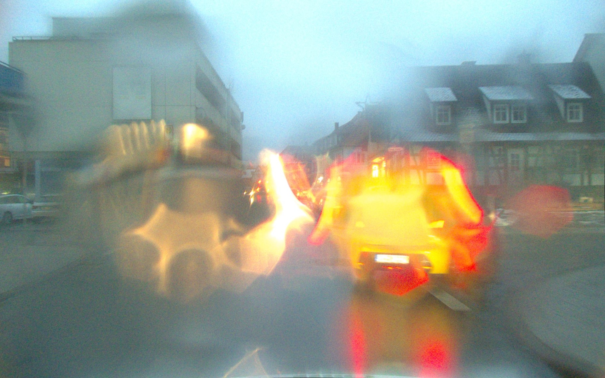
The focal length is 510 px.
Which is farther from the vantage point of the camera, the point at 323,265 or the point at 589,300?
the point at 323,265

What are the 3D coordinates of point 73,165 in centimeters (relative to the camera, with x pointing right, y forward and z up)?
(-1651, 3583, 137)

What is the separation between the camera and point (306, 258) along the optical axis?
10976 millimetres

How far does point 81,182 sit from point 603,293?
34.0 m

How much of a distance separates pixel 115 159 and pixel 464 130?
2555 centimetres

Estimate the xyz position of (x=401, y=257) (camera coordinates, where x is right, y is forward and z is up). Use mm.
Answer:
(1386, 7525, -1008)

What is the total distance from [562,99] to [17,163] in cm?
3555

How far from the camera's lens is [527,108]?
29328 mm

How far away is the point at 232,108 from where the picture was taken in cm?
5480

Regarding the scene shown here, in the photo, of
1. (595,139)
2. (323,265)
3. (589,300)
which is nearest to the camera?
(589,300)

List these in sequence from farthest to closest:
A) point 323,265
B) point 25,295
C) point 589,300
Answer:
point 323,265
point 25,295
point 589,300

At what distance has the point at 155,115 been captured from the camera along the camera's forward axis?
3576cm

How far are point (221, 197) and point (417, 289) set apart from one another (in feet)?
128

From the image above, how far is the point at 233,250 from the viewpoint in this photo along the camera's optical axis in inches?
493

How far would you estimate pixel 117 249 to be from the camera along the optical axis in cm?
2511

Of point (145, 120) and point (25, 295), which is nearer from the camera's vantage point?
point (25, 295)

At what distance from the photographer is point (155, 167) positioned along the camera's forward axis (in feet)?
117

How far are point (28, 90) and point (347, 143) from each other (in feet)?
207

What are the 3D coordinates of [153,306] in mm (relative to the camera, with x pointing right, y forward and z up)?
(-2020, 6660, -1503)

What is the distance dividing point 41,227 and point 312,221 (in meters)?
13.6

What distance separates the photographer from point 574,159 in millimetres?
28430

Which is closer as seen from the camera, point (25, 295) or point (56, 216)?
point (25, 295)

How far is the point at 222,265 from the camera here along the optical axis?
10.1 metres
